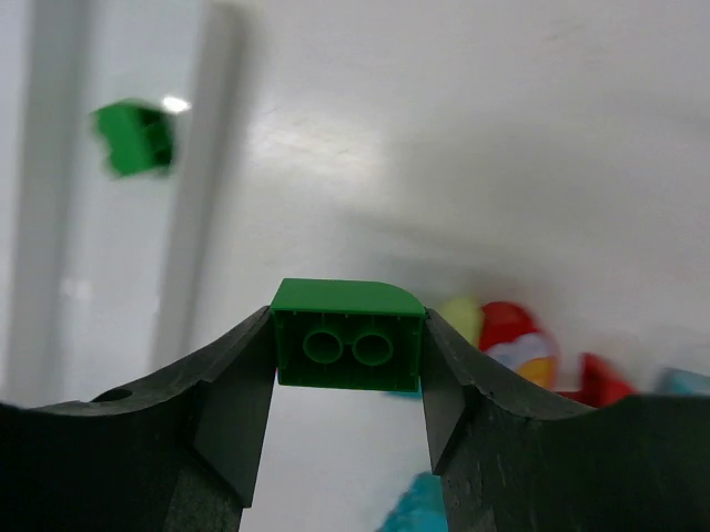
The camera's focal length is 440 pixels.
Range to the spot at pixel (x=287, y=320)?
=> Around 134 millimeters
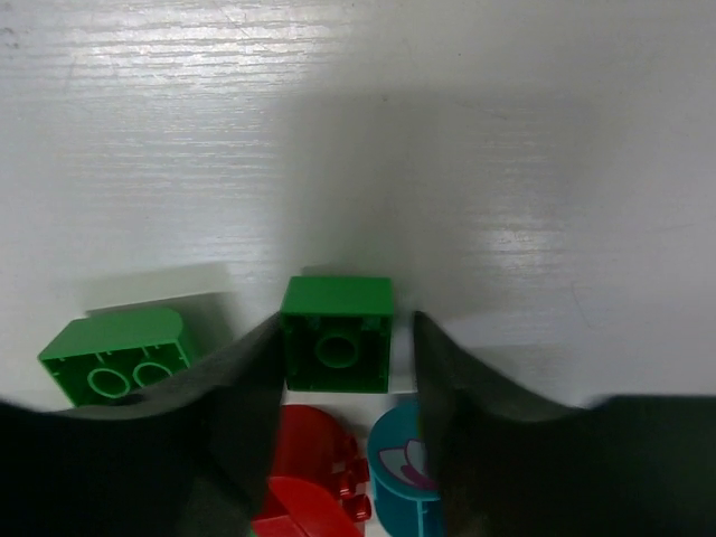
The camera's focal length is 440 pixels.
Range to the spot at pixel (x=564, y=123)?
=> Around 116 millimeters
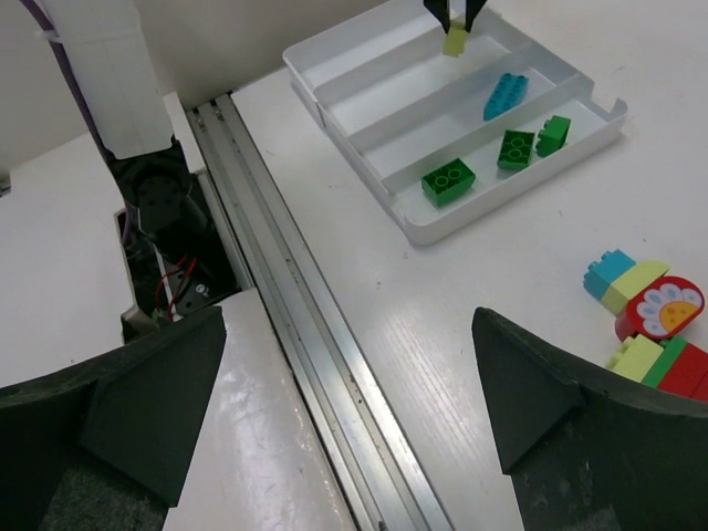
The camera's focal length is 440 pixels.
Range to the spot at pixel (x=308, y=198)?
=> Around 508 millimeters
